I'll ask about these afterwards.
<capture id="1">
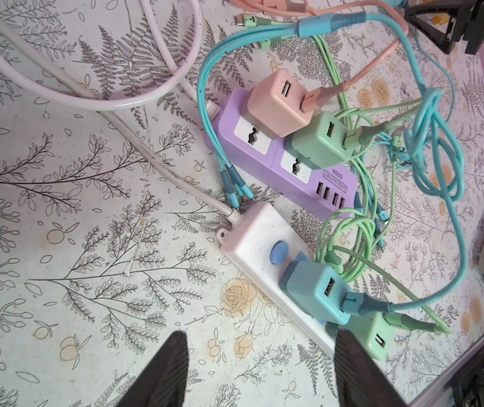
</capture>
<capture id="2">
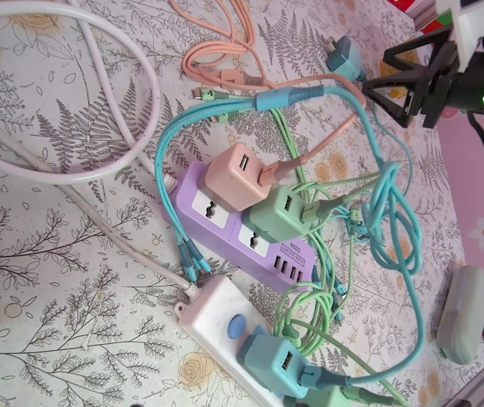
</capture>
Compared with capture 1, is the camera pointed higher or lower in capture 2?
Higher.
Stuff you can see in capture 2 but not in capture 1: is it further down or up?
Up.
